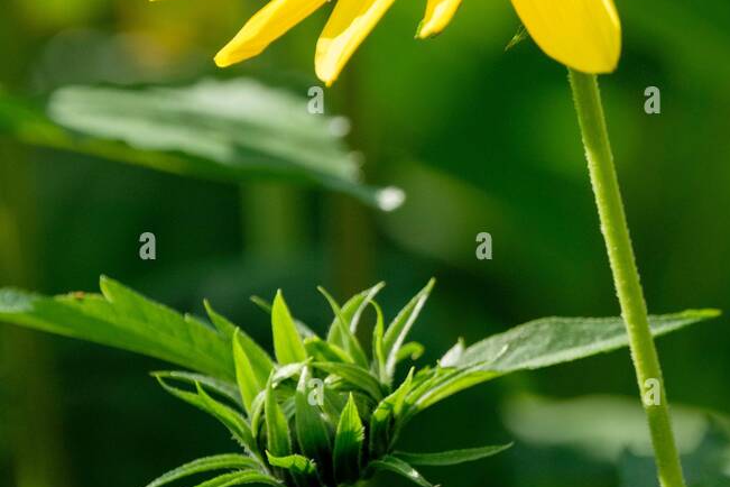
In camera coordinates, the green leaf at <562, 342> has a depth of two hundred twenty-nine millimetres.
